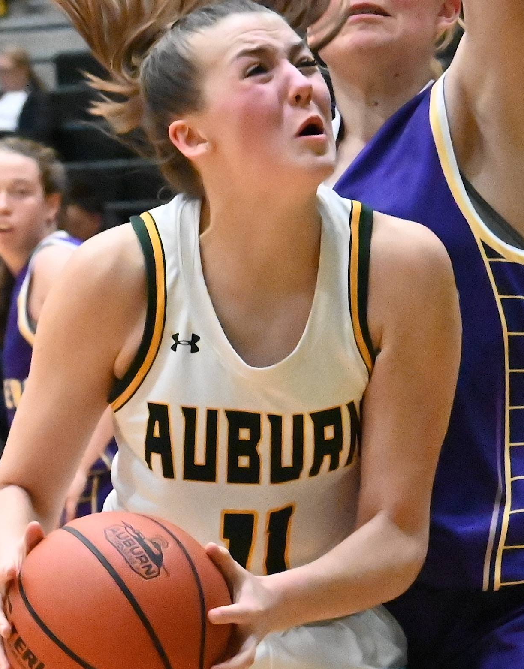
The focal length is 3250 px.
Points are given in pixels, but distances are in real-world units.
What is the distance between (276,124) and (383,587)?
67cm

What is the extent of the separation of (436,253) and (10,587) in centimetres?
86

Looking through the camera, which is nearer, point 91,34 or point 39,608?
point 39,608

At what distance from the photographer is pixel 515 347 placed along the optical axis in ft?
16.7

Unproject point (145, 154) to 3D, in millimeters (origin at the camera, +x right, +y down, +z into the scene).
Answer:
(-199, -308, 5550)

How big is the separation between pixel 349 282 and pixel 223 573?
63 centimetres

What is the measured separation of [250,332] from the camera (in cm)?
477

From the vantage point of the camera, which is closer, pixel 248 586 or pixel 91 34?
pixel 248 586

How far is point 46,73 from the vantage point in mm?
21917

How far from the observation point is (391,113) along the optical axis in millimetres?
5730

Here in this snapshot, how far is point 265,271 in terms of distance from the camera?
15.8 feet

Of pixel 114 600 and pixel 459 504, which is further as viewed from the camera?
pixel 459 504

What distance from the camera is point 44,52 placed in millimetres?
22572

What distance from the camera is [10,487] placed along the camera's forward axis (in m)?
4.73

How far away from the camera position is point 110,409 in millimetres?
4850

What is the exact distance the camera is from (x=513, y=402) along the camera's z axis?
16.7 feet

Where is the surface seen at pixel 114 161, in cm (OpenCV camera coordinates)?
(-89, -104, 1958)

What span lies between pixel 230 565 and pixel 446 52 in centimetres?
916

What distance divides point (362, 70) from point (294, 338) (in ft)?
3.19

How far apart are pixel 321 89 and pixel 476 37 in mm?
475

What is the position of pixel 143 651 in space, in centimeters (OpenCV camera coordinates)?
(-15, 41, 416)
